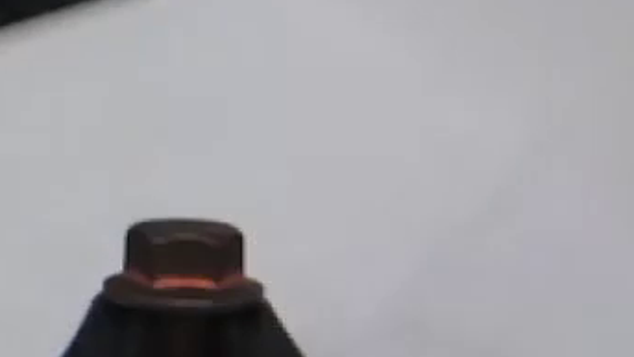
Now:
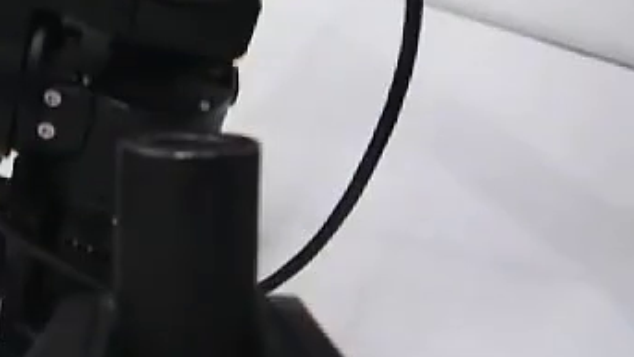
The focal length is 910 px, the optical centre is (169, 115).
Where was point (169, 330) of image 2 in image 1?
moved
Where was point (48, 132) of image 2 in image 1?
moved
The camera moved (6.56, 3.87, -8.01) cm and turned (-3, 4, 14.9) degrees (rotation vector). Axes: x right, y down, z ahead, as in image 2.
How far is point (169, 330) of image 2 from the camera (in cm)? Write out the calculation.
In image 1: it moved, so can't triangulate
Depth by eye ~ 11.0 cm
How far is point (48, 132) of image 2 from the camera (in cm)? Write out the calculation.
In image 1: it moved, so can't triangulate
Depth by eye ~ 25.5 cm
